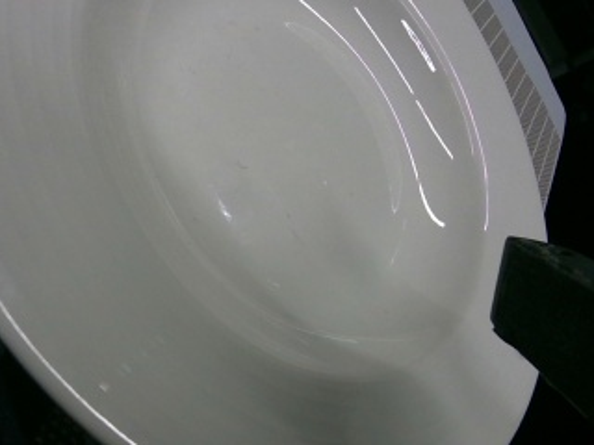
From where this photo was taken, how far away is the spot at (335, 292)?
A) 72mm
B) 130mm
B
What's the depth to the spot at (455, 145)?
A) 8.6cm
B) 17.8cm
B
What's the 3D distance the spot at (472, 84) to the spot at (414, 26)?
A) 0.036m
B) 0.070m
A
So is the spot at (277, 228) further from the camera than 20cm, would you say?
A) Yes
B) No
B
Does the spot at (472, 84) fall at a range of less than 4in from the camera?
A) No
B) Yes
A
